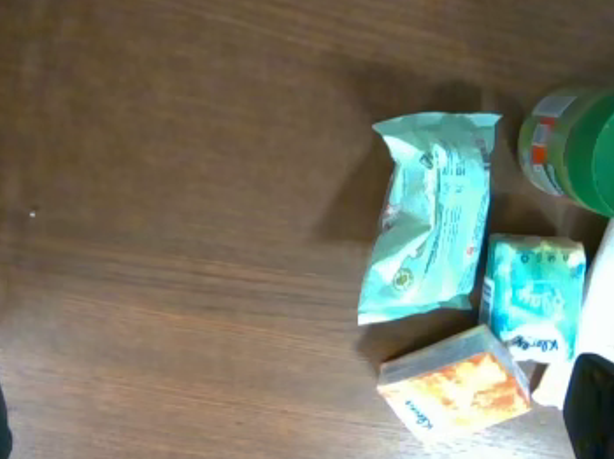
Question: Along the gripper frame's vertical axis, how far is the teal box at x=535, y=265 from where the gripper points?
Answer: 113 mm down

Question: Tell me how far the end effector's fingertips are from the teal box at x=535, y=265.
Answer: about 275 mm

